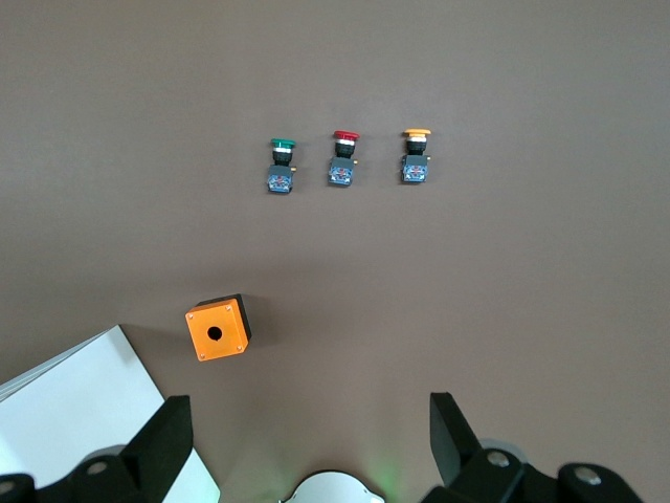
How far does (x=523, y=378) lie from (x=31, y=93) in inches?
35.59

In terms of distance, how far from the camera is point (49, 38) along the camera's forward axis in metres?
0.59

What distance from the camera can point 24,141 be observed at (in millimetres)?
617

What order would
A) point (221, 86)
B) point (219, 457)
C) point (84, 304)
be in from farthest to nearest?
point (219, 457), point (84, 304), point (221, 86)

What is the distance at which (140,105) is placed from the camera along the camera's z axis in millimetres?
609

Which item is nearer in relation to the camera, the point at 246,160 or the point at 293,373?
the point at 246,160

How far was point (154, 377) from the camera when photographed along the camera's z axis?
682 millimetres

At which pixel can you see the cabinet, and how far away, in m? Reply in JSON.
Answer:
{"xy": [73, 410], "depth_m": 0.494}

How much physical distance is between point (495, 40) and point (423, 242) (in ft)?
1.04

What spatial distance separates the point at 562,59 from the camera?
1.963ft

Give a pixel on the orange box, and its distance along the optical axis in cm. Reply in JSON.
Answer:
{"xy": [217, 328], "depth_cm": 61.4}

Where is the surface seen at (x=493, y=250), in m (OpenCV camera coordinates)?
(0.250, -0.004, 0.648)

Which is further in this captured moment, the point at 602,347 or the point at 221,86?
the point at 602,347

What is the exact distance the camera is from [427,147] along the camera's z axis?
62.0cm

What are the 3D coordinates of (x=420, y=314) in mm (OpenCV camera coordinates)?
(136, 101, 665)

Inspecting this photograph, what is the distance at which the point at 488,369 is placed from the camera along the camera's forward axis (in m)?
0.68

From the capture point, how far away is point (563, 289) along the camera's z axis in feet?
2.16

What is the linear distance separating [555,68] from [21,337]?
95.2 cm

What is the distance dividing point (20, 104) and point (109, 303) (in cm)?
32.9
